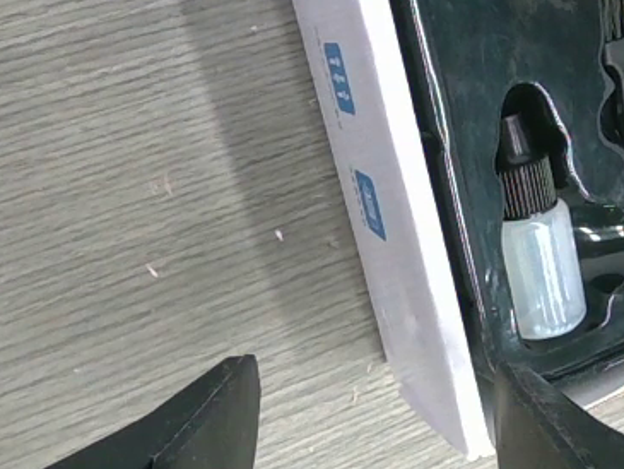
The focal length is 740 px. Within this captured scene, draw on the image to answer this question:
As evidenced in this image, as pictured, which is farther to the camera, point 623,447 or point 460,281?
point 460,281

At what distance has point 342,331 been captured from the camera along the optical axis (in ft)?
0.710

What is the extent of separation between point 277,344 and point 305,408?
2.2 centimetres

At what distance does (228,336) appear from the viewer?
20.8cm

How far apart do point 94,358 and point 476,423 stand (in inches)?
4.00

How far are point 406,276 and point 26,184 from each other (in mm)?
95

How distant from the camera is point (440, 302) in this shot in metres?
0.153

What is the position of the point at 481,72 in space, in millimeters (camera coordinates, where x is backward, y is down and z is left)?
(-153, -33, -36)

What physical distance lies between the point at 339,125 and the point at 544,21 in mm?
54

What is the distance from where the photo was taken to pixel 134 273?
198mm

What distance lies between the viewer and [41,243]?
191mm

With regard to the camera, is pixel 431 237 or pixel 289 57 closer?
pixel 431 237

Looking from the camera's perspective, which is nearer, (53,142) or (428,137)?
(428,137)

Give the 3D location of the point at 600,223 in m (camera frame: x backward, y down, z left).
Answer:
(-0.171, -0.003, -0.069)

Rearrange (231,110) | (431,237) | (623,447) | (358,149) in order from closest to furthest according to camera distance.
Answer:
(623,447)
(431,237)
(358,149)
(231,110)

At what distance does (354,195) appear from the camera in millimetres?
191

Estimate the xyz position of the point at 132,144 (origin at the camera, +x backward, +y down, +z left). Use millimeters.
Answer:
(-191, -22, 44)

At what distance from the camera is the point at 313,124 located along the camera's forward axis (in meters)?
0.201

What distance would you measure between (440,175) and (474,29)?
0.030 m

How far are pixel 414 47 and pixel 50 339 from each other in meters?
0.119

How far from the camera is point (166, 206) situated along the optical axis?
19.6cm

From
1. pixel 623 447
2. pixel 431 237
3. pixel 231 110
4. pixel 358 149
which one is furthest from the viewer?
pixel 231 110

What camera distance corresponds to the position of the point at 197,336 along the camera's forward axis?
0.675 feet
